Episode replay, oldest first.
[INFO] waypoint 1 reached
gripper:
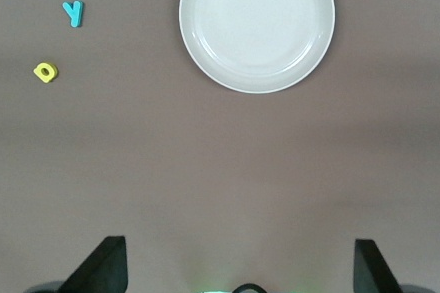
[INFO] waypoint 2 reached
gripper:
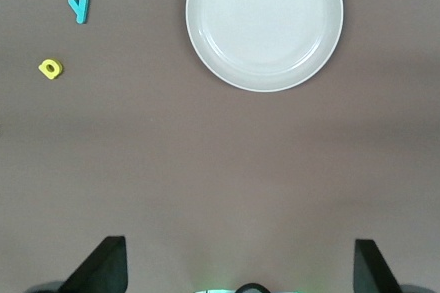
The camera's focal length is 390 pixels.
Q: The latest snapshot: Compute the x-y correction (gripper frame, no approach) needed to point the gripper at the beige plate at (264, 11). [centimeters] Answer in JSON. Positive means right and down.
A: {"right_cm": 0.8, "down_cm": -14.3}
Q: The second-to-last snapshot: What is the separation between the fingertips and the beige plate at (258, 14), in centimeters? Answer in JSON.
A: {"value_cm": 39.1}
